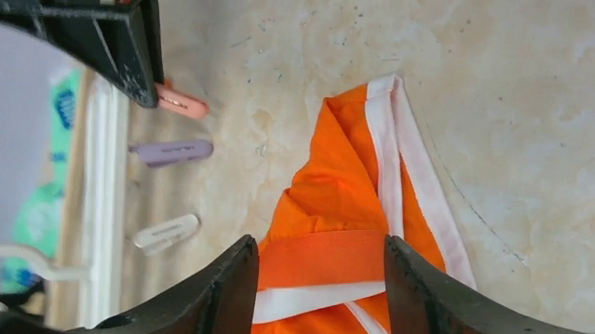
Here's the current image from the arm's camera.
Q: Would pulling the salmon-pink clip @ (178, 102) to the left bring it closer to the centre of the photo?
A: no
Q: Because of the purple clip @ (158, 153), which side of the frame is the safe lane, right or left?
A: right
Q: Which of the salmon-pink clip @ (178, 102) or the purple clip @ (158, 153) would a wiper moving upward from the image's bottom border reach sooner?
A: the purple clip
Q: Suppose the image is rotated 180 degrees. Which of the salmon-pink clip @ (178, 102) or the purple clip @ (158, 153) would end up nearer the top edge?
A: the purple clip
